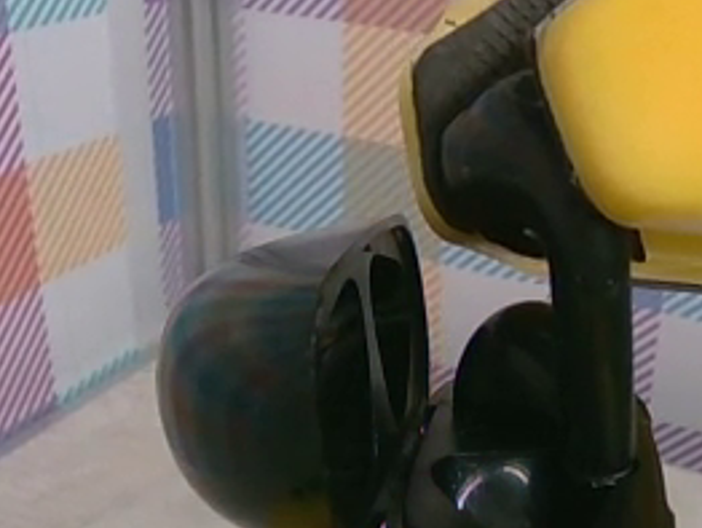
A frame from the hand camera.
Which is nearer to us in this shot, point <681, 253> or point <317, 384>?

Going with point <317, 384>.

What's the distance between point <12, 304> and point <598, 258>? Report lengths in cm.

72.1 cm or so.

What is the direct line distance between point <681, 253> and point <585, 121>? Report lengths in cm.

Best guess: 3.2 cm.

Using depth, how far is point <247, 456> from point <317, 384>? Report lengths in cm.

Roughly 0.7 cm in a straight line.

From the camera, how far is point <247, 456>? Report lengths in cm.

6.8 cm.

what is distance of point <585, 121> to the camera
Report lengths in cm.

I'd say 7.2 cm.

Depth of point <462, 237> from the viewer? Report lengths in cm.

The camera is 8.9 cm from point <462, 237>.

